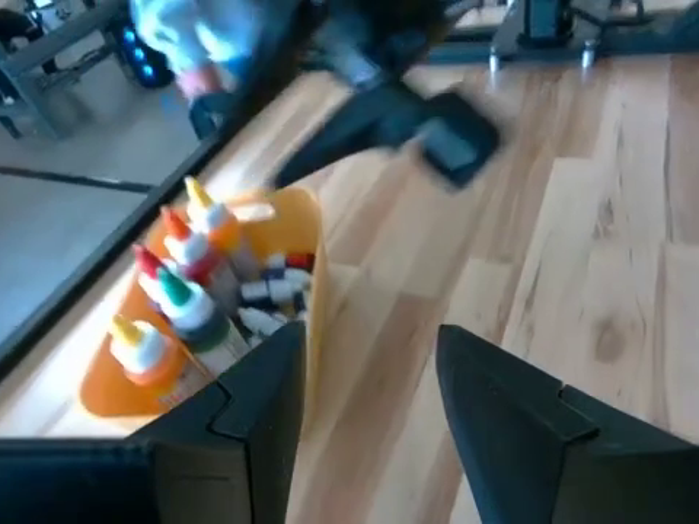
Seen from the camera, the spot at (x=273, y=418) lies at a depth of 7.0 cm.
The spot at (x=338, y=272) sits 42.2 cm from the camera.
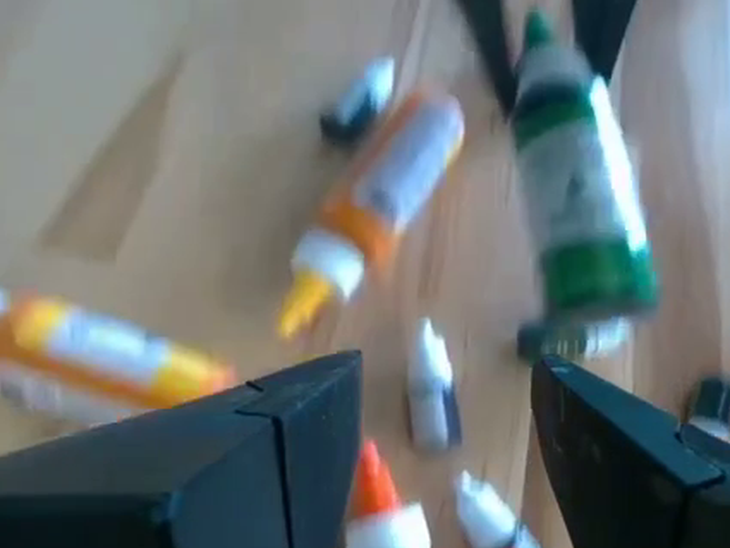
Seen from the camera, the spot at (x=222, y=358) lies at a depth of 22.4 cm.
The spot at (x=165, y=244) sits 24.0 cm from the camera.
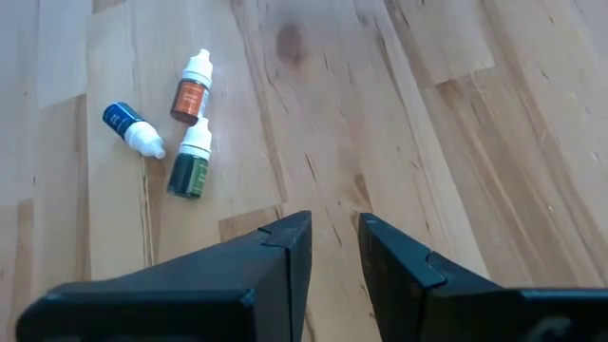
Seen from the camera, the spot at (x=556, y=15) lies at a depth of 17.2 cm.
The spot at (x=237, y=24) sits 21.4 cm from the camera.
